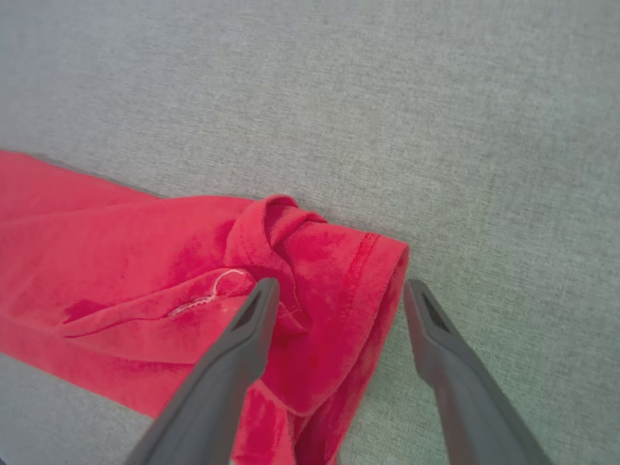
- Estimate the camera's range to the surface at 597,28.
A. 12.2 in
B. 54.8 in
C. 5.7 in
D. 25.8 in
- C.
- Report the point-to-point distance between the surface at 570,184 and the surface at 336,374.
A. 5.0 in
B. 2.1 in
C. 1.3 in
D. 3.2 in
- A.
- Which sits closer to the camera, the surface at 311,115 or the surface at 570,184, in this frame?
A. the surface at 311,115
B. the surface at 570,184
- B.
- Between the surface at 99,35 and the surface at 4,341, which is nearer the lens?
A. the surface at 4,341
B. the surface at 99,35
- A.
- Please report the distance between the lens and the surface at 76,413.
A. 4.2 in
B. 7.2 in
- B.
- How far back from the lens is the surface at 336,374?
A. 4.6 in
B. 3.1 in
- A.
